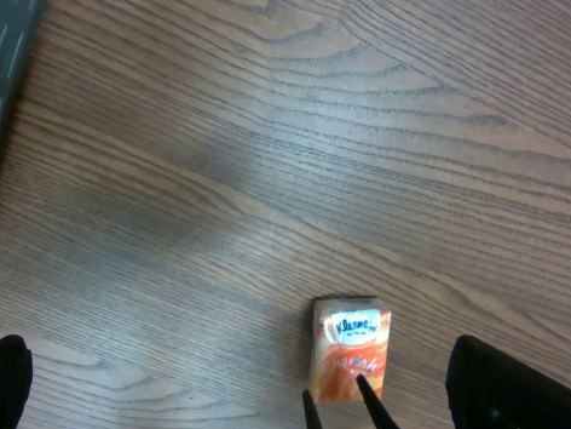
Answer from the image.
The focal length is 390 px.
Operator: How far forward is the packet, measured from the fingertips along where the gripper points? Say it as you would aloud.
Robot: one hundred forty-five millimetres
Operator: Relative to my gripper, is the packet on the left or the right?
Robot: right
